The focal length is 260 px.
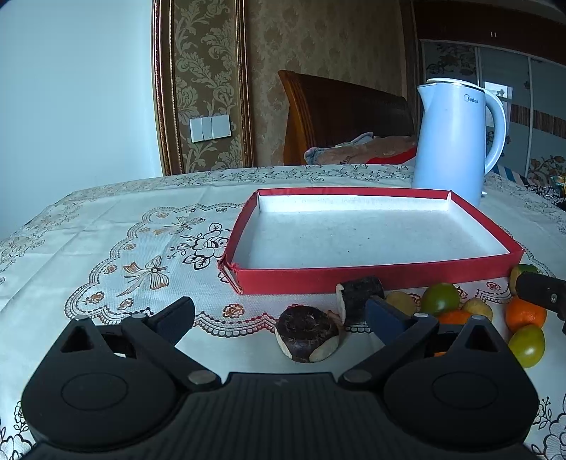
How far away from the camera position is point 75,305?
0.21 metres

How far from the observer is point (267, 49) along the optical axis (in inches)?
41.12

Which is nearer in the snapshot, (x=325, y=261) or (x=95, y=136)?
(x=325, y=261)

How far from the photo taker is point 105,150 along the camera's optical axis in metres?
0.74

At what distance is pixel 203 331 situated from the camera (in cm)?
19.2

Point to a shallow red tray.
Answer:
(376,271)

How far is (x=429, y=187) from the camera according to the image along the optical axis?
424mm

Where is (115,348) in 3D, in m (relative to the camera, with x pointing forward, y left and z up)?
(0.083, 0.065, -0.045)

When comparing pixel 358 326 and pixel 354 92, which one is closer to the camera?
pixel 358 326

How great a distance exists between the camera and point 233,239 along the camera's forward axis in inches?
10.31

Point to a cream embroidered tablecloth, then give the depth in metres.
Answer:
(106, 226), 0.375 metres

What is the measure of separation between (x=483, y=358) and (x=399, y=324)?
4.4 cm

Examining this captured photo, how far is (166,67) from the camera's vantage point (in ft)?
2.36

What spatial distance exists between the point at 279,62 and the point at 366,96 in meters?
0.82

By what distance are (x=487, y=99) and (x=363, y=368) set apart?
55.1 centimetres

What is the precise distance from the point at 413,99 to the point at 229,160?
2.58 metres

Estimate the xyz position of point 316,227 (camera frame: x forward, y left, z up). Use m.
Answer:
(0.341, -0.047, 0.010)

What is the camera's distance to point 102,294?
0.23 meters

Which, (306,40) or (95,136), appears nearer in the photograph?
(95,136)
